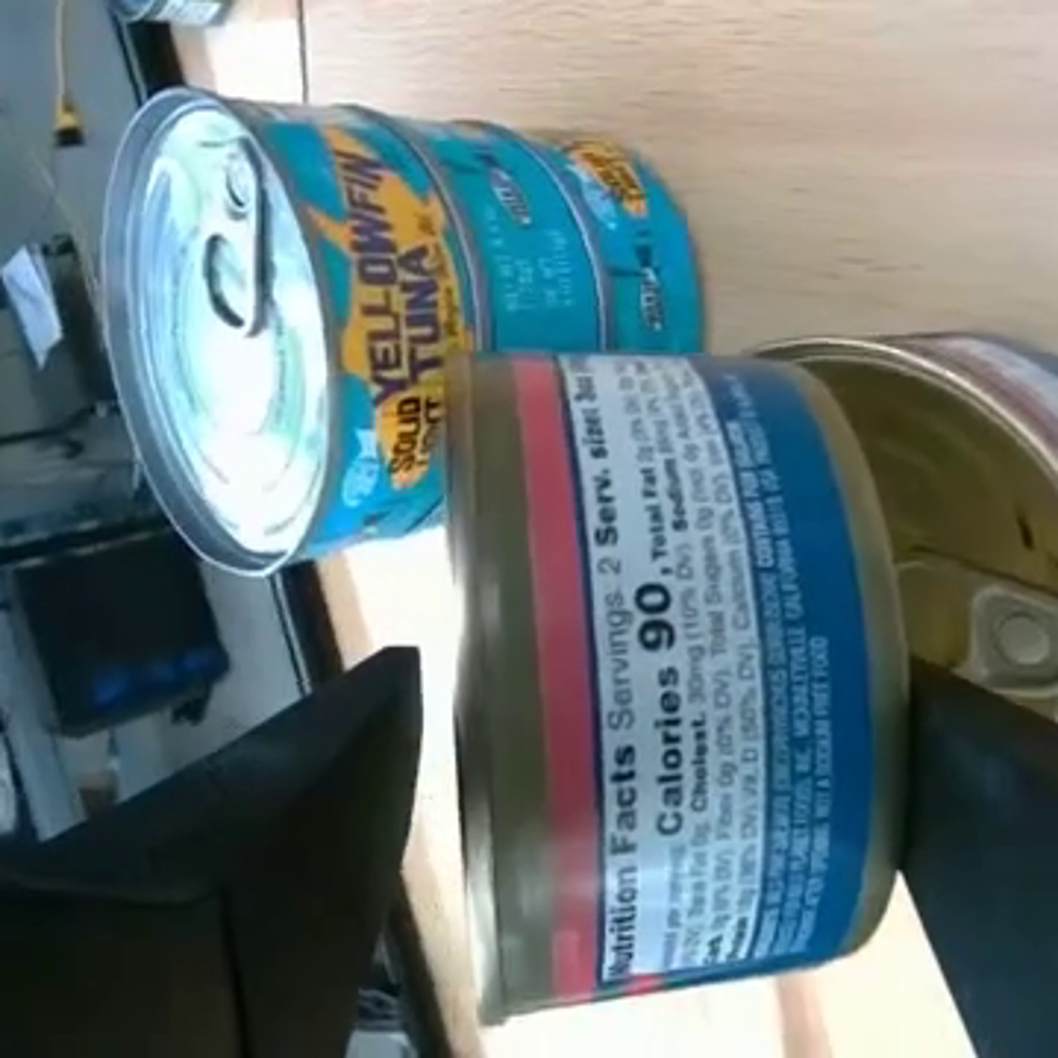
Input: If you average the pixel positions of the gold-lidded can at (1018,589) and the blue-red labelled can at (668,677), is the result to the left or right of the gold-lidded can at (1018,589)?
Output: left
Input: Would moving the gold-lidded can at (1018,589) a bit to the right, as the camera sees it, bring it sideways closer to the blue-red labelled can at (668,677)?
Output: no
